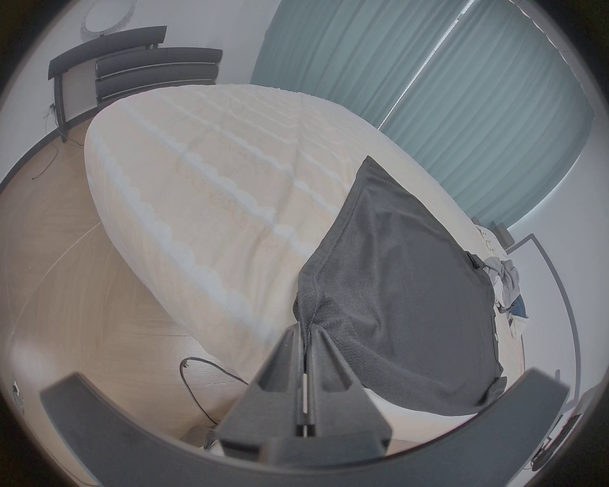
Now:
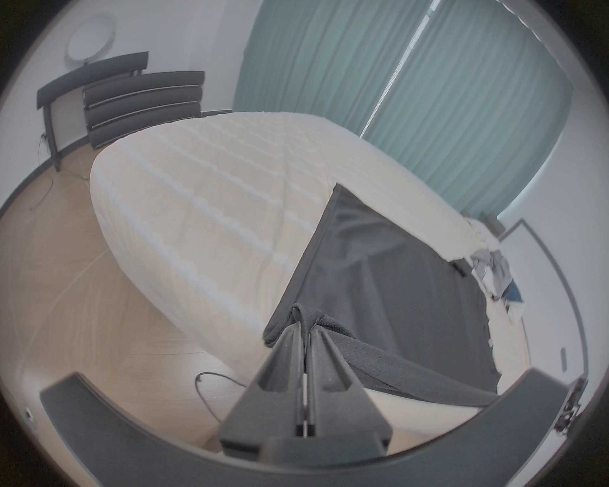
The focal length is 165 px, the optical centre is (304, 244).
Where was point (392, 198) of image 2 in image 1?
[411, 189]
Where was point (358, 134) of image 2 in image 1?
[375, 126]
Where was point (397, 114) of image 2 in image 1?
[417, 111]
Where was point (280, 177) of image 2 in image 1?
[292, 145]
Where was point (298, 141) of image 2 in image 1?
[314, 118]
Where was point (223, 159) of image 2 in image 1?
[229, 121]
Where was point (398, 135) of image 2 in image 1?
[416, 132]
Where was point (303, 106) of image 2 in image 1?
[320, 93]
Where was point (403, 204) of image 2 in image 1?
[421, 198]
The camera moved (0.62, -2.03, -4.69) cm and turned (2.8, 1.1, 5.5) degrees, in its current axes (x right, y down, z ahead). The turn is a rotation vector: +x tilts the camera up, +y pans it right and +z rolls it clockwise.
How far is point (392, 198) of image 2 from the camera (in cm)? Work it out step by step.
Match in image 1: (411, 189)
Lens distortion: too large to triangulate
Depth ~ 48.1 cm
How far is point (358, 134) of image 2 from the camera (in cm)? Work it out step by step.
Match in image 1: (375, 126)
Lens distortion: too large to triangulate
Depth ~ 134.5 cm
